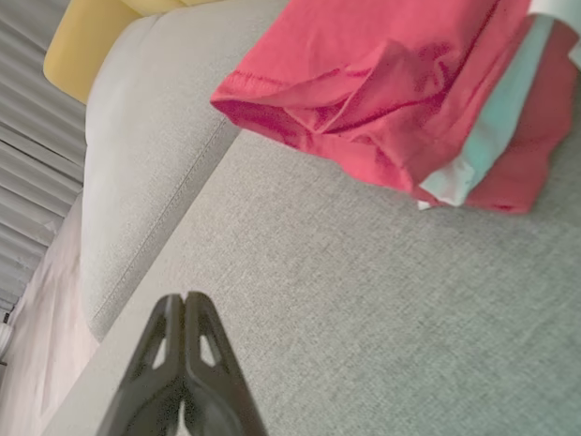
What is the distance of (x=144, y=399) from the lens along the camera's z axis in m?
0.067

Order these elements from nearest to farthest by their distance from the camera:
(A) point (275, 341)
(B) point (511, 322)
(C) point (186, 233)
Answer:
(B) point (511, 322) < (A) point (275, 341) < (C) point (186, 233)

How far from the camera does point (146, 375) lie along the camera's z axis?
0.240ft

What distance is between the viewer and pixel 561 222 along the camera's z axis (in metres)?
0.150

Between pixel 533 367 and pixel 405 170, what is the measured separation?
0.062 m

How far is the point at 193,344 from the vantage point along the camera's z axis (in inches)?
3.19

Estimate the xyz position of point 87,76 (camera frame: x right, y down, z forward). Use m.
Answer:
(-1.183, -0.847, 2.636)

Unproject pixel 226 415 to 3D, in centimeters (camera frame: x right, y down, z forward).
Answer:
(-0.9, 3.0, 6.7)

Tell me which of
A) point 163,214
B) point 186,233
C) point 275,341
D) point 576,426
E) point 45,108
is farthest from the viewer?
point 45,108

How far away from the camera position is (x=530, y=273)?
14.8 centimetres

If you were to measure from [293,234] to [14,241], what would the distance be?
3895 mm

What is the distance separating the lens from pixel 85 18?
2.469 metres

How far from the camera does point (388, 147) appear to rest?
13.8cm

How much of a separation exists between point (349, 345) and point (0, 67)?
3.671m

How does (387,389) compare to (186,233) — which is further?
(186,233)

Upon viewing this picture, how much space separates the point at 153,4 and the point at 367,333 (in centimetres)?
186.5

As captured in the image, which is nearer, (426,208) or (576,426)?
(576,426)

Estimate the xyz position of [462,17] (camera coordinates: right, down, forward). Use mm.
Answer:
(46, -54, 146)

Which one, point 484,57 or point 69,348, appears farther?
point 69,348

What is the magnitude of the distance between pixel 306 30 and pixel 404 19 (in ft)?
0.134

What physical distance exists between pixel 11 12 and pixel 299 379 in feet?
11.950

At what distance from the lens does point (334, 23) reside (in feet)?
0.603

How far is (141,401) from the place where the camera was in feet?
0.219
